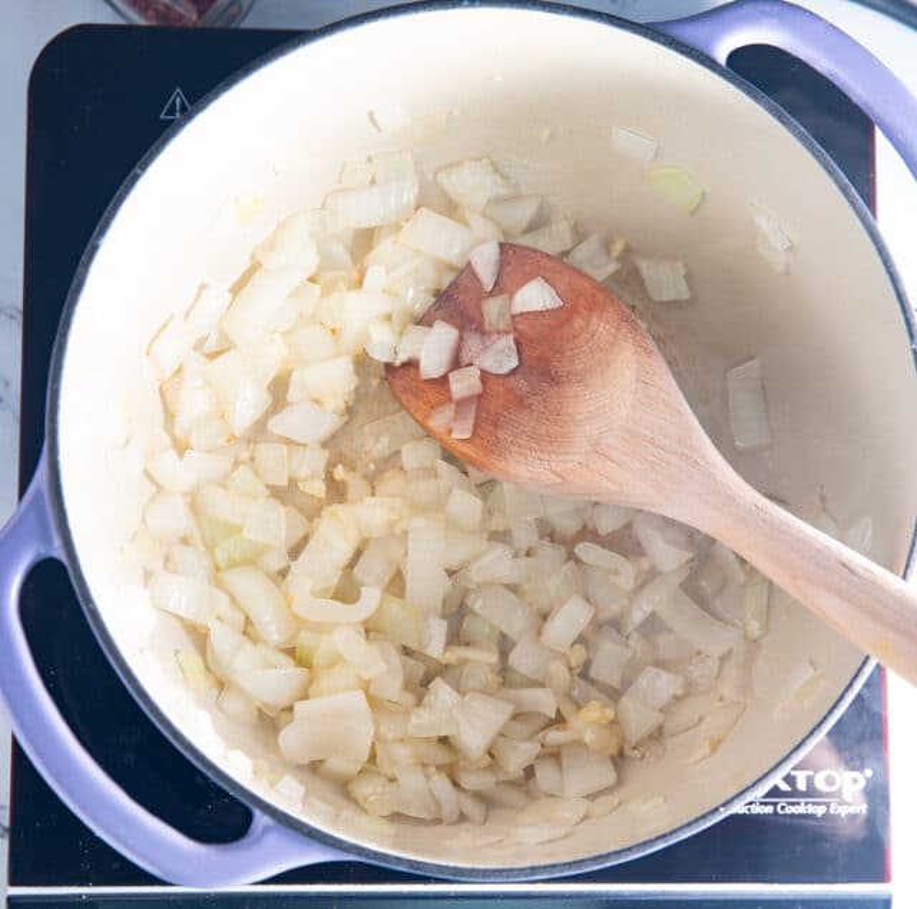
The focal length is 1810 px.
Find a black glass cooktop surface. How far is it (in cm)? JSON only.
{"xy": [52, 843], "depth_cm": 58.4}
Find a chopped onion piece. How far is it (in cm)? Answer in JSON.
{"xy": [426, 562], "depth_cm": 59.8}
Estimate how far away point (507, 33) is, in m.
0.552
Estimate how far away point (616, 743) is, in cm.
59.0
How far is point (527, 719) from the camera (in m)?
0.592
